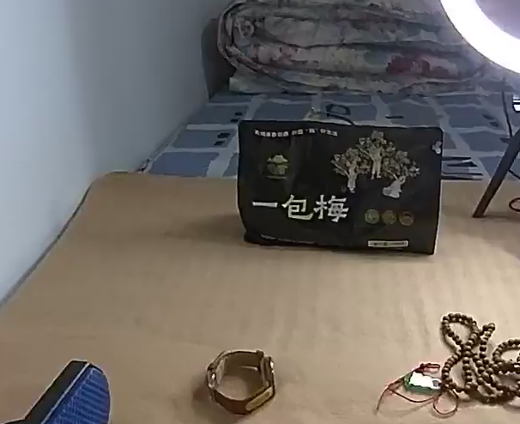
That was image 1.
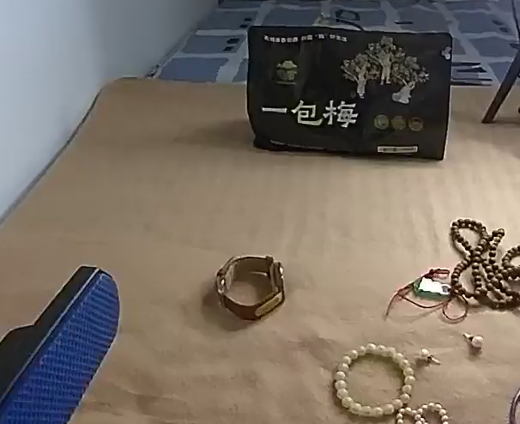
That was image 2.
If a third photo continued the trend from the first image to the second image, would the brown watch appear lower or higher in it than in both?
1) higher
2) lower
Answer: 1
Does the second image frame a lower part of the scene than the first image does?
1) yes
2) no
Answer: 1
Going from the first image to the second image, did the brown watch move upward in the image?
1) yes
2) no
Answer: 1
